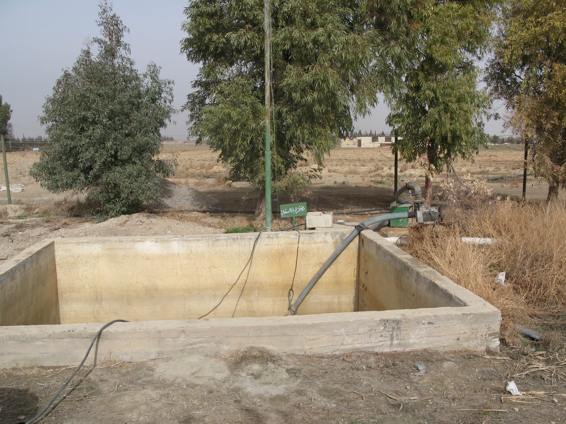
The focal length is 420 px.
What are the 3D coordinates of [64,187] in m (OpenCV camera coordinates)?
(-5.20, -0.60, 10.09)

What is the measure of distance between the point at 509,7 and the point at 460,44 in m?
1.79

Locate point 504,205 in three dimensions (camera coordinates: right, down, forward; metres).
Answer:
(3.66, -0.10, 7.00)

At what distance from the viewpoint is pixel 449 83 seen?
9.65 meters

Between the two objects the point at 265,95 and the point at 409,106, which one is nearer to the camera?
the point at 265,95

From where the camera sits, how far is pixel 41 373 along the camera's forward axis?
364 cm

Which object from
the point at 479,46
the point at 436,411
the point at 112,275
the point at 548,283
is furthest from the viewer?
the point at 479,46

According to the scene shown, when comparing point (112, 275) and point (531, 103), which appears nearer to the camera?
point (112, 275)

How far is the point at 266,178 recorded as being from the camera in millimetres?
7938

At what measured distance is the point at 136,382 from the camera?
3451mm

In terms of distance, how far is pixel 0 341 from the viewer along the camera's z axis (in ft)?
12.0

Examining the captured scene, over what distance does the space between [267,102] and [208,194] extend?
25.5ft

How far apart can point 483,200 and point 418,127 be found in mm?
2816

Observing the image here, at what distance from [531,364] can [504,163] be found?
30.4 meters

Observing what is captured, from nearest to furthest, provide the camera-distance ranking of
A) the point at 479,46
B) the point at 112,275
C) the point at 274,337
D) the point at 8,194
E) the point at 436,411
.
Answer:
the point at 436,411, the point at 274,337, the point at 112,275, the point at 479,46, the point at 8,194

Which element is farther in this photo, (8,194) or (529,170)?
(8,194)

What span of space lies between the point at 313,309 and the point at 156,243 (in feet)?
9.13

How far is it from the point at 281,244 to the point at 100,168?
5.77 m

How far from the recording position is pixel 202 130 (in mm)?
9281

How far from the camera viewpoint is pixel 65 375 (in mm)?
3588

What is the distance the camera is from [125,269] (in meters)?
6.58

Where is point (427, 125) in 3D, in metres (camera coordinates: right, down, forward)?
(3.32, -1.98, 9.73)

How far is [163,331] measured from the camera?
3676 millimetres
